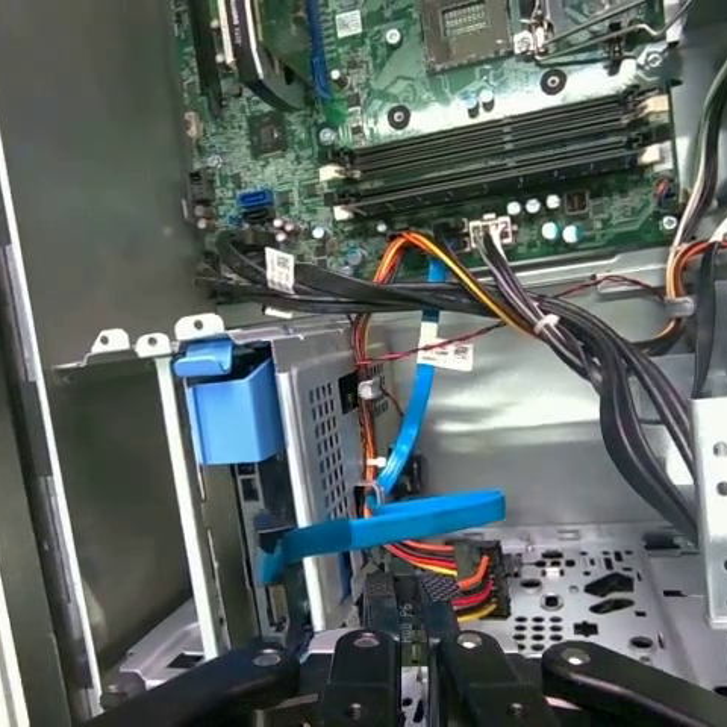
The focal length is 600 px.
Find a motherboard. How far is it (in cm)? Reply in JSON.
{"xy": [350, 121], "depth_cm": 30.8}
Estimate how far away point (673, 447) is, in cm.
20.4
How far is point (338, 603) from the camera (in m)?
0.216
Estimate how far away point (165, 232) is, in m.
0.302
